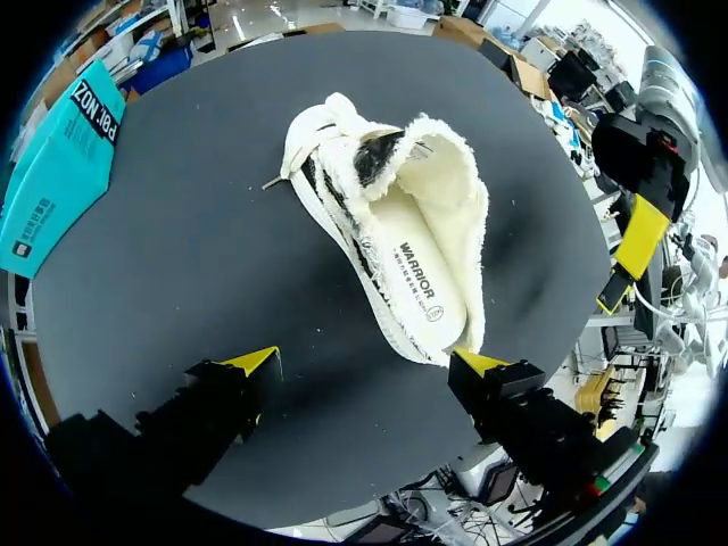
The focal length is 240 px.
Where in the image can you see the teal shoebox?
[61,159]

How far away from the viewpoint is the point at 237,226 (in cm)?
19.6

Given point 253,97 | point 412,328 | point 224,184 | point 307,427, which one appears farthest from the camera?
point 253,97

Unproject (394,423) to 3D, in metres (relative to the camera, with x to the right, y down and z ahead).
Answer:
(0.026, 0.147, 0.190)

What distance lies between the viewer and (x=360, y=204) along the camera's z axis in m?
0.117

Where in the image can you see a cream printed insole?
[415, 286]

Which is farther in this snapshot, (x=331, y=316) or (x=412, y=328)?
(x=331, y=316)

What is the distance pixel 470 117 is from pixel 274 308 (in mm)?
368

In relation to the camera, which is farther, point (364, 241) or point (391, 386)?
point (391, 386)

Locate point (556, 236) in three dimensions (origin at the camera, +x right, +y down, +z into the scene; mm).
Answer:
(292, -47, 282)

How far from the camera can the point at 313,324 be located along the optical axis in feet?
0.638

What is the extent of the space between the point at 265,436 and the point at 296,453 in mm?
33

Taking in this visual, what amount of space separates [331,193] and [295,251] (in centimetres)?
6.8

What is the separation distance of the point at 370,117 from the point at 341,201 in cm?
16.9

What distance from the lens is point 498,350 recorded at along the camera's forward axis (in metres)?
0.224

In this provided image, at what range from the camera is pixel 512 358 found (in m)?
0.226

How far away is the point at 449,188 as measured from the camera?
143 millimetres

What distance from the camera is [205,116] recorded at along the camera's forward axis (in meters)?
0.210

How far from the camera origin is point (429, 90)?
11.33 inches
